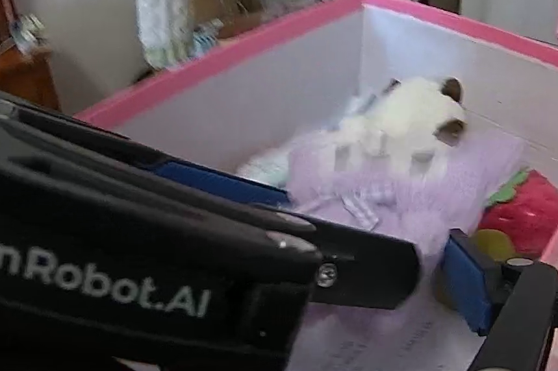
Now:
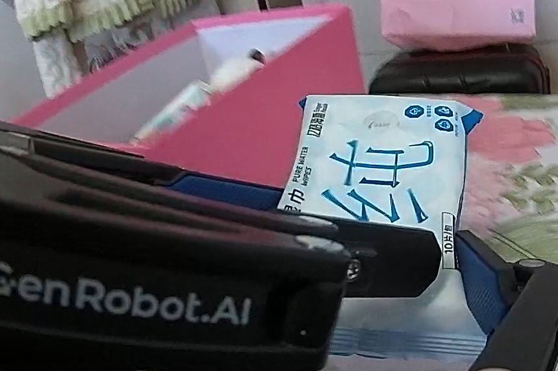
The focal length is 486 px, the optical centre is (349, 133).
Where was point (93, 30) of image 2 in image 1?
out of view
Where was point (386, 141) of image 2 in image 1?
out of view
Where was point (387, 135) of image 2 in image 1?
out of view
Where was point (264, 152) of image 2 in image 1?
out of view
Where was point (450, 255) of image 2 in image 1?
moved
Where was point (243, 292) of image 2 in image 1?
on the gripper
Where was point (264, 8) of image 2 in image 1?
out of view
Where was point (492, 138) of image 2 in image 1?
out of view
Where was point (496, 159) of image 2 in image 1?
out of view
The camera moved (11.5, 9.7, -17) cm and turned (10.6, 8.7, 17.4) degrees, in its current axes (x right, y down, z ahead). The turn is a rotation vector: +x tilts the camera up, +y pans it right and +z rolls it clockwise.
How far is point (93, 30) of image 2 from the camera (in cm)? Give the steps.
Same point in image 1: out of view, so can't triangulate
Depth by eye ≈ 98.6 cm
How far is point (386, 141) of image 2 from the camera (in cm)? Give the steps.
Same point in image 1: out of view, so can't triangulate
Depth by eye ≈ 16.3 cm
